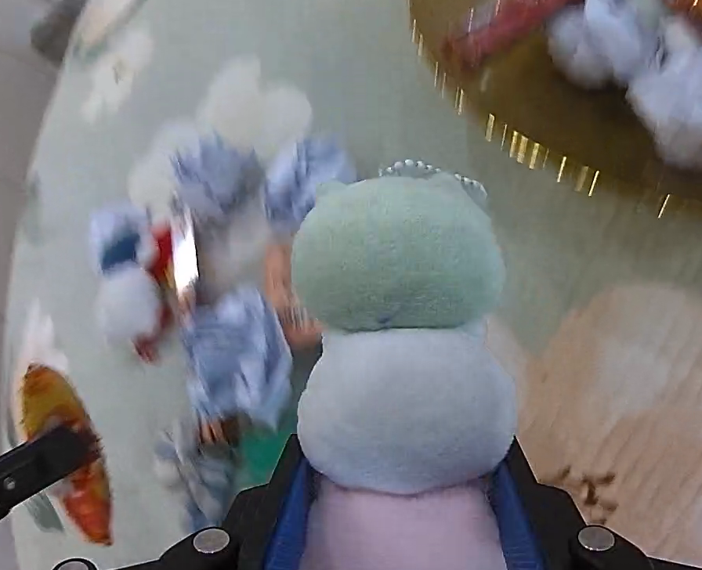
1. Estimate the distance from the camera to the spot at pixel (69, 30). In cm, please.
Roughly 132 centimetres.
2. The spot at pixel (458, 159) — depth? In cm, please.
Roughly 25 centimetres.
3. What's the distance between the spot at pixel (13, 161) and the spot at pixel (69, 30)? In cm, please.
Roughly 54 centimetres.
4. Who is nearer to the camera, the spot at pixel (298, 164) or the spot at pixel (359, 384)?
The spot at pixel (359, 384).
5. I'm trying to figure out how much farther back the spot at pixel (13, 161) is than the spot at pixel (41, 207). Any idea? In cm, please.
Roughly 64 centimetres.
